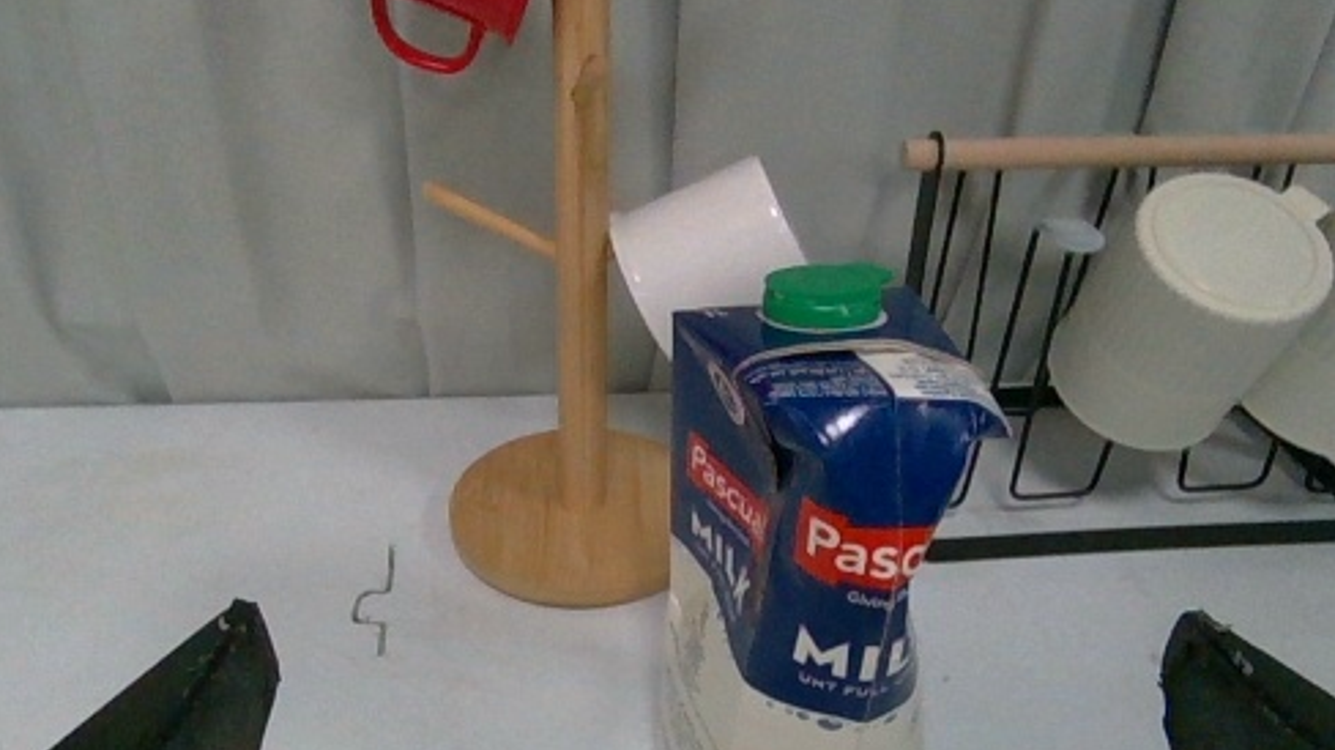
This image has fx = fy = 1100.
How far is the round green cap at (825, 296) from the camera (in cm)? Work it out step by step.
Physical size ≈ 2.8 cm
Opposite edges: (764, 296), (879, 296)
Size in pixels = 879 - 764 = 115 px
Depth = focal length · physical size / size in pixels = 1100 · 2.8 / 115 = 26.8 cm
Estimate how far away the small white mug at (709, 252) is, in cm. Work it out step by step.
Physical size ≈ 6.5 cm
Opposite edges: (629, 290), (783, 219)
Size in pixels = √((783 - 629)² + (290 - 219)²) = 170 px
Depth = focal length · physical size / size in pixels = 1100 · 6.5 / 170 = 42.1 cm
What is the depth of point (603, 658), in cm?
44.7
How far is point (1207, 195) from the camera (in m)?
0.427
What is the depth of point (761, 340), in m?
0.269
